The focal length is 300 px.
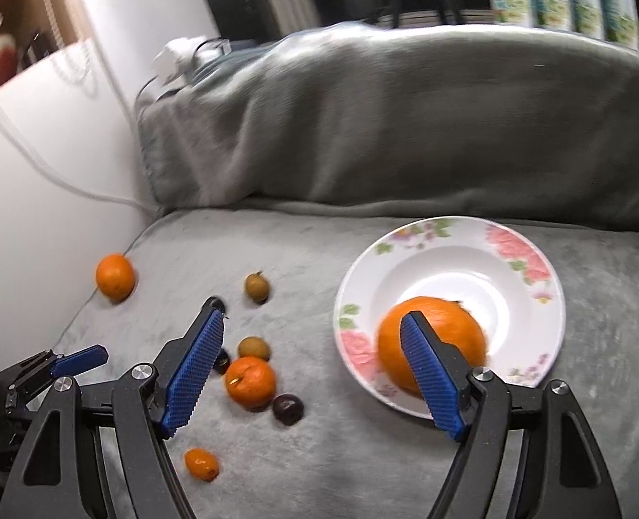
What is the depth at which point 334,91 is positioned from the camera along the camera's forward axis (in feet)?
0.835

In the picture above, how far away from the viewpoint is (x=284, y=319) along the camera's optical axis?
0.882 ft

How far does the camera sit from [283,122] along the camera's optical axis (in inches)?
11.57

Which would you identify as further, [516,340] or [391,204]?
[391,204]

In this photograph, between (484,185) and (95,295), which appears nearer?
(484,185)

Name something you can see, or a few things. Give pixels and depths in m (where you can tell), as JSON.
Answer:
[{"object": "floral white plate", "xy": [451, 232], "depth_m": 0.249}, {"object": "tiny orange fruit", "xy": [201, 464], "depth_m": 0.164}, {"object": "grey backrest cushion", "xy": [403, 117], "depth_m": 0.240}, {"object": "mandarin", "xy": [249, 382], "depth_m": 0.200}, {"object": "white wall", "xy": [20, 184]}]

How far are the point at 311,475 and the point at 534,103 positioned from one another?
337 mm

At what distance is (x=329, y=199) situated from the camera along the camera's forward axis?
0.365 meters

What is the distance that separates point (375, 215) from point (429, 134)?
0.123 m

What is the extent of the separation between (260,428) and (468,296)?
0.195 meters

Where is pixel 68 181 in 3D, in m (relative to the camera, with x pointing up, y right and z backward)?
(0.116, -0.405, -0.335)

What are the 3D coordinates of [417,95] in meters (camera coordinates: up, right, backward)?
(0.142, 0.088, -0.220)

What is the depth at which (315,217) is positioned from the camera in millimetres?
366

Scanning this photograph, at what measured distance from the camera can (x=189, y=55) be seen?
29.6 cm

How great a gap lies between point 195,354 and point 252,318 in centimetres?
19.8

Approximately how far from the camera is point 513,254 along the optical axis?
212mm

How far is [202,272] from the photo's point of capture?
352 mm
